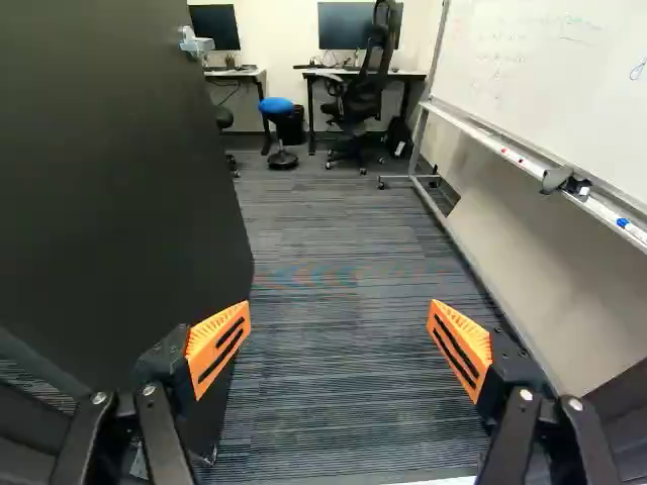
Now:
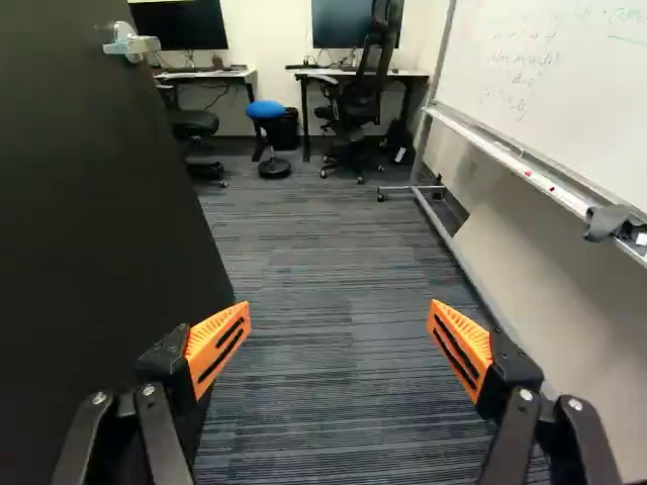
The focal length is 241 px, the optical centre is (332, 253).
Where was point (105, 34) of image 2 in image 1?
[178, 36]
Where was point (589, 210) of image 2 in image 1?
[545, 172]
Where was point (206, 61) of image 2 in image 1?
[220, 61]
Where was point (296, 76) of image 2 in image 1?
[304, 75]
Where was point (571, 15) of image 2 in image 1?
[536, 20]
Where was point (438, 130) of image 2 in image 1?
[434, 124]
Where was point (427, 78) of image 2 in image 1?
[424, 77]
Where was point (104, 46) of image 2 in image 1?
[180, 45]
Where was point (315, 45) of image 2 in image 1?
[321, 47]
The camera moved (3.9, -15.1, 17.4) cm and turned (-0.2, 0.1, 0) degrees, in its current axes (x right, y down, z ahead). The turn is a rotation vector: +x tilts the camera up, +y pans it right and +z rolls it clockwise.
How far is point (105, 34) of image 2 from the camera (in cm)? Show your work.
Same point in image 1: (178, 36)
Lens distortion: too large to triangulate
Depth ≈ 45.2 cm
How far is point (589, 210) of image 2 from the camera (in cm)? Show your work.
Same point in image 1: (545, 172)
Lens distortion: too large to triangulate
Depth ≈ 57.7 cm
